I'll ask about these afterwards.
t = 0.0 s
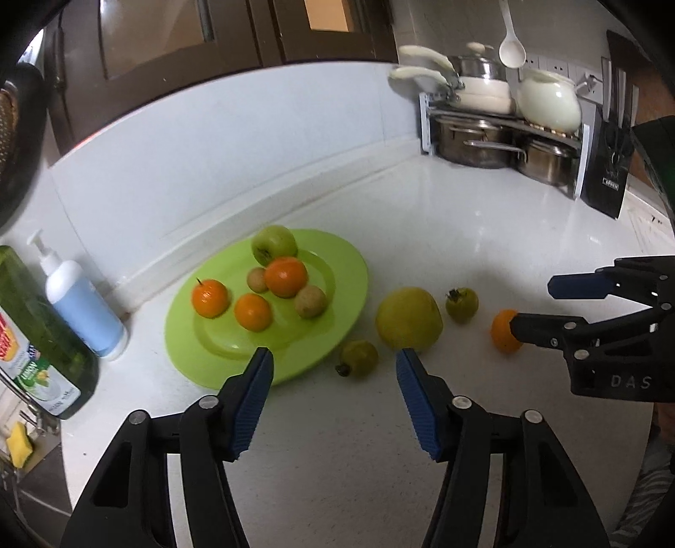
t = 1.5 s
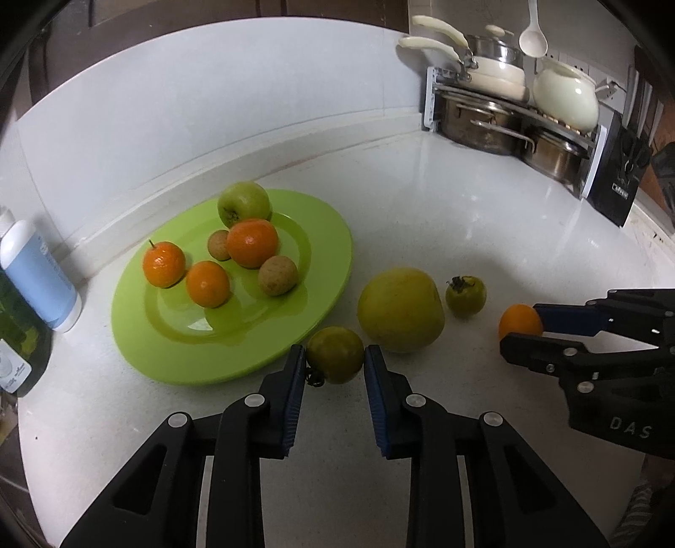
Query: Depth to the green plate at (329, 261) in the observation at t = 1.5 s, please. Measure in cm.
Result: Its depth is about 19.0 cm.
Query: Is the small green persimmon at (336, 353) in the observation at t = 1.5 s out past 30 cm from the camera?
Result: No.
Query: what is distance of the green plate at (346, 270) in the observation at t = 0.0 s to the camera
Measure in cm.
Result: 25.7 cm or so.
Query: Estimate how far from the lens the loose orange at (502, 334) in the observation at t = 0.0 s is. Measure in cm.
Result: Looks like 16.5 cm.
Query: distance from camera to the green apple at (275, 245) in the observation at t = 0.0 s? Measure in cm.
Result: 27.1 cm from the camera.
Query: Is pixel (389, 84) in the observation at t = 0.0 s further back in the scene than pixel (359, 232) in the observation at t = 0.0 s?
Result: Yes.
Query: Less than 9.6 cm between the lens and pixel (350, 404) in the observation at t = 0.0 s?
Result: No.
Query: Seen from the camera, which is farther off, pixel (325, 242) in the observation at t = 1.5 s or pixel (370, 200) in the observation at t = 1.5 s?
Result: Pixel (370, 200) in the observation at t = 1.5 s is farther.
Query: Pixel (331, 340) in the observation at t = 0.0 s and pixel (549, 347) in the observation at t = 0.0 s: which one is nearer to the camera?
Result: I'd say pixel (549, 347) in the observation at t = 0.0 s.
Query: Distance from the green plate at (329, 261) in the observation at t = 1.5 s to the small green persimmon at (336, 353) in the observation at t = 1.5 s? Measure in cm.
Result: About 9.0 cm apart.
